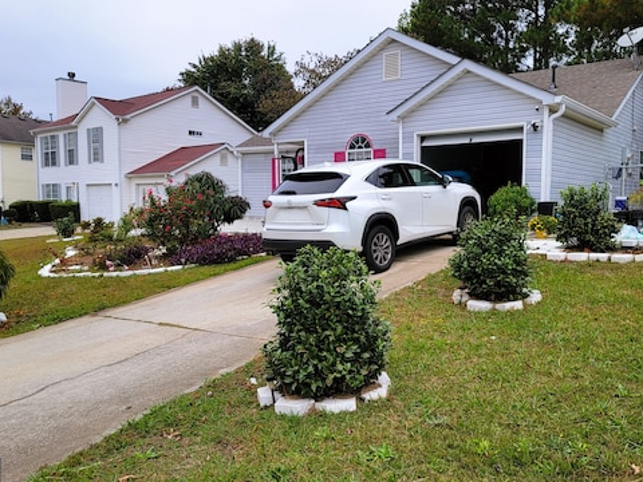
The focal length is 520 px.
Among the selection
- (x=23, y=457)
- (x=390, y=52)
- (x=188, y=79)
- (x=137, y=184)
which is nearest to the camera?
(x=23, y=457)

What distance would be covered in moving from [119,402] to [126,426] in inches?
22.4

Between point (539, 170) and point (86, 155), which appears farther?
point (86, 155)

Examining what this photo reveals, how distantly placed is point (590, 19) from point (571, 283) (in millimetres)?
16750

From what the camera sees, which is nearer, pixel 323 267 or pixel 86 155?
pixel 323 267

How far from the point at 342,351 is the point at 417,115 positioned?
10.5 meters

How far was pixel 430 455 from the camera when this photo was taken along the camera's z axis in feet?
8.98

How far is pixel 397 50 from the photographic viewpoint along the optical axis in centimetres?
1441

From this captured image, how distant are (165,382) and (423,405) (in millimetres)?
2232

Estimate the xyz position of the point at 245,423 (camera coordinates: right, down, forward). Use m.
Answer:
(-0.48, 1.16, 3.37)

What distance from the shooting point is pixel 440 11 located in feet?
87.9

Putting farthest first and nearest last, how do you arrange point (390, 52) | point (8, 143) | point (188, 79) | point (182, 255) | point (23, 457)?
point (188, 79) → point (8, 143) → point (390, 52) → point (182, 255) → point (23, 457)

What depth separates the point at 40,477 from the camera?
3037 millimetres

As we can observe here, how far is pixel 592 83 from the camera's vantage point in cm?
1523

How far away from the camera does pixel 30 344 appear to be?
6.16 m

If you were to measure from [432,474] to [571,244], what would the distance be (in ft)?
19.6

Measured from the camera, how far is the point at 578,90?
1490cm

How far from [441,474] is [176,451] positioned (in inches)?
61.9

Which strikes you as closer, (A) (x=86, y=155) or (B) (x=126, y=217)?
(B) (x=126, y=217)

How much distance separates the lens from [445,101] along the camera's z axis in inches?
487

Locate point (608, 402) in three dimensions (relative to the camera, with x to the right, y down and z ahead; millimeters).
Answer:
(1732, 973, 3040)

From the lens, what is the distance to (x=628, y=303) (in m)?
4.81

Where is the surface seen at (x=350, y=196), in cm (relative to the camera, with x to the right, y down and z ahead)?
(41, -63, 732)
